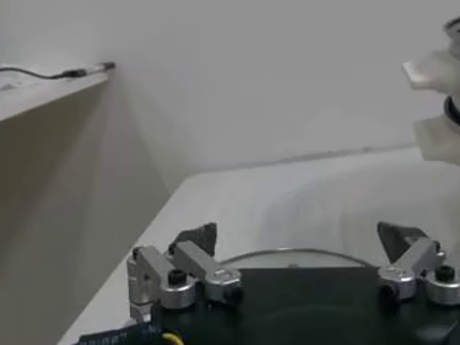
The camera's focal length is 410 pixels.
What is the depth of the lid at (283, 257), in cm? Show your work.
Actual span ≈ 13.9 cm
Edges: (229, 258), (352, 257)
Span in pixels = √((352 − 229)² + (258 − 257)²) = 123 px
Depth = focal length × actual span ÷ span in pixels = 410 × 13.9 ÷ 123 = 46.3 cm
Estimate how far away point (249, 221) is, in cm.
54.5
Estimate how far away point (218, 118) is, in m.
0.72
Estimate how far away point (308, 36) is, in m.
0.65
